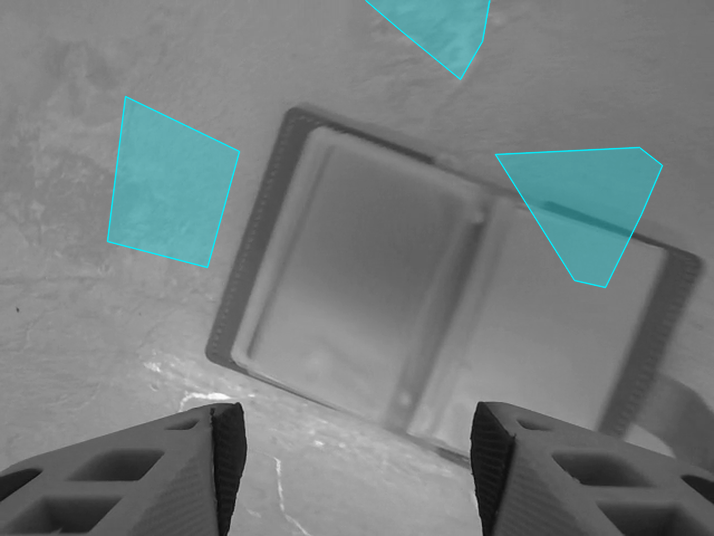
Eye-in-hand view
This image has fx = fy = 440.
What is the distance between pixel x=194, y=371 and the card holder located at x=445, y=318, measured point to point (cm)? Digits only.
10.4

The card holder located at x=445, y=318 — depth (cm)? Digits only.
16.3

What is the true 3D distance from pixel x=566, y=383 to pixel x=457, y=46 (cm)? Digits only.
13.0

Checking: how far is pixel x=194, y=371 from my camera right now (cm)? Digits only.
18.1

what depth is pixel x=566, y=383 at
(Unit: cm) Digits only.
16.0

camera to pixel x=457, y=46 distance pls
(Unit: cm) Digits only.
16.2

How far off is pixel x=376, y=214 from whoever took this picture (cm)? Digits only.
15.8

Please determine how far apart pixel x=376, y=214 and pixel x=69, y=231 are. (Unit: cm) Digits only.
12.7

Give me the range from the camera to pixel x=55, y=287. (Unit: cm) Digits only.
18.2

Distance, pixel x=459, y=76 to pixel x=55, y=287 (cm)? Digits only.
18.4

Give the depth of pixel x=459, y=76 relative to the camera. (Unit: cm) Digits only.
16.3

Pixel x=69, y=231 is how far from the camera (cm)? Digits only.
18.0

